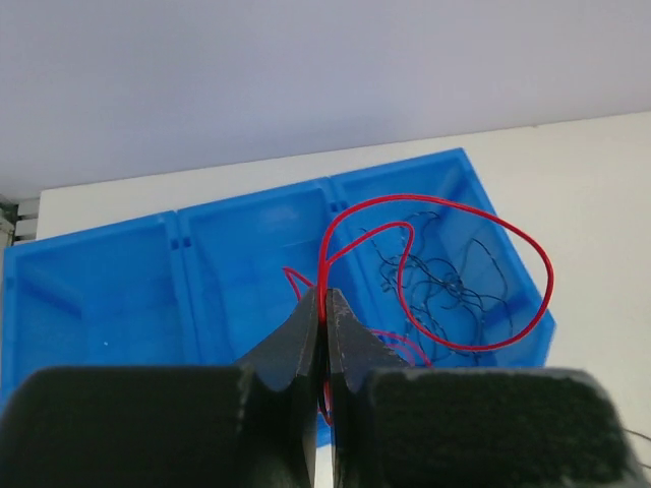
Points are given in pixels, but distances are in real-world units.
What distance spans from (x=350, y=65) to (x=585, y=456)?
0.458m

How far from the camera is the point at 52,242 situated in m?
0.366

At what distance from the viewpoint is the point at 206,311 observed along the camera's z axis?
35.1cm

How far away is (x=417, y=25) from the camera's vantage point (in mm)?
403

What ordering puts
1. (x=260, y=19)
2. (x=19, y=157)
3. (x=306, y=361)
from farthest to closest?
(x=19, y=157), (x=260, y=19), (x=306, y=361)

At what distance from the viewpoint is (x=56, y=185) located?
509 millimetres

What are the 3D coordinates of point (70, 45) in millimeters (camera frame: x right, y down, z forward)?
(-228, -182, 350)

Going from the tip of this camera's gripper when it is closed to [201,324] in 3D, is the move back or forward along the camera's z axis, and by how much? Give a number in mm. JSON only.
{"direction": "forward", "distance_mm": 188}

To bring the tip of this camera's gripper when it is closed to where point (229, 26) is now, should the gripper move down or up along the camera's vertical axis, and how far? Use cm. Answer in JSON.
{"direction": "up", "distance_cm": 22.3}

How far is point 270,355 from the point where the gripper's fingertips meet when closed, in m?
0.066

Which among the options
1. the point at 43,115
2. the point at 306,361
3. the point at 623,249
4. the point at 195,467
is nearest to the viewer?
the point at 195,467

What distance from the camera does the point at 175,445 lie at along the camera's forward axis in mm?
30

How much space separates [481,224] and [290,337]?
0.358 meters

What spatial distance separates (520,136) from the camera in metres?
0.591

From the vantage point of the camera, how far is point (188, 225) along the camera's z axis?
0.377 meters

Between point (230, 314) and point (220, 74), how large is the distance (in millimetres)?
257

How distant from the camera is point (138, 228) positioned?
1.227 ft

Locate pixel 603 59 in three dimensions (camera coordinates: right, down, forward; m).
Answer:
(0.349, -0.242, 0.500)

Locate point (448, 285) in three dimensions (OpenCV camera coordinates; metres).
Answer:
(0.143, 0.042, 0.475)

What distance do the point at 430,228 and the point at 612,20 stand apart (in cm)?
30.7

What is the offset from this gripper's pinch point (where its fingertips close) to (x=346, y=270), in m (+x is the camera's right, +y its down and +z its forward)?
(0.019, 0.002, 0.229)

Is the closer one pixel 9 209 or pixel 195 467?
pixel 195 467

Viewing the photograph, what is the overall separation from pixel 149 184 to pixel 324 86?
26.5 centimetres

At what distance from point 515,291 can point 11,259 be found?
1.525 ft

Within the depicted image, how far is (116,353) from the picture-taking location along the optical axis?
0.431 meters

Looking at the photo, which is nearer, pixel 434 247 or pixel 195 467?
pixel 195 467

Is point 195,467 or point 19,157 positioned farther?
point 19,157
